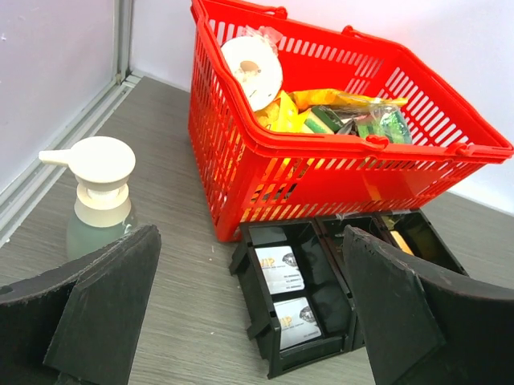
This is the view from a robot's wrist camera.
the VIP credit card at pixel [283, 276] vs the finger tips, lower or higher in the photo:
Lower.
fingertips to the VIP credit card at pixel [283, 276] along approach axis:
115 mm.
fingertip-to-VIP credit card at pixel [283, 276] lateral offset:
Right 40 mm.
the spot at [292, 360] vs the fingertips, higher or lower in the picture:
Lower.
